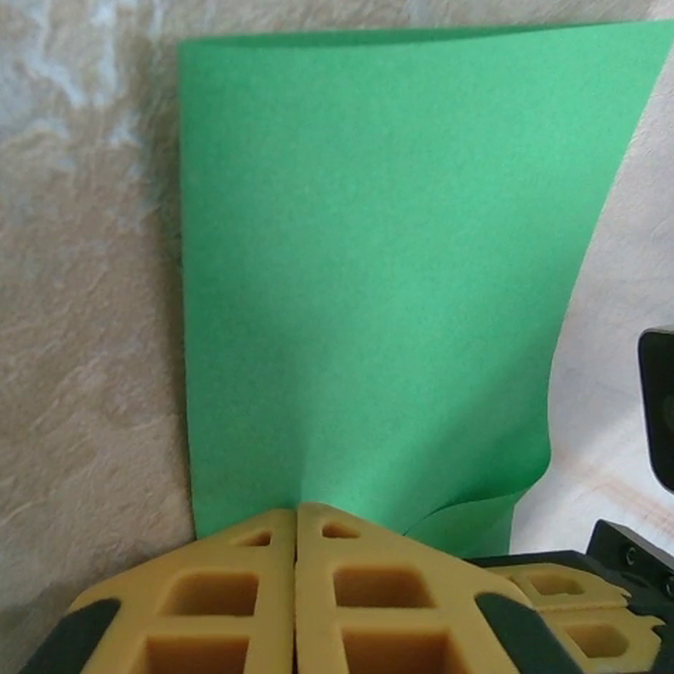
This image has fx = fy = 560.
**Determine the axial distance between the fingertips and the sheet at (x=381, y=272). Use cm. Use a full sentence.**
Moving straight along its axis, the tool tip reaches the level of the sheet at (x=381, y=272) after 0.7 cm.

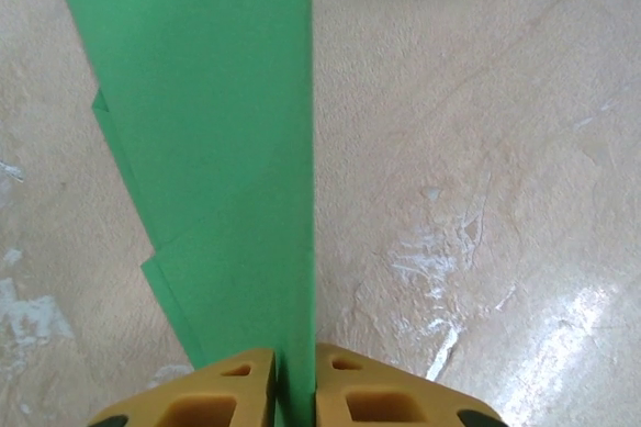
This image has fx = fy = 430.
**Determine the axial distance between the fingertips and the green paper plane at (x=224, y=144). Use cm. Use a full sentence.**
Moving straight along its axis, the tool tip reaches the level of the green paper plane at (x=224, y=144) after 4.8 cm.

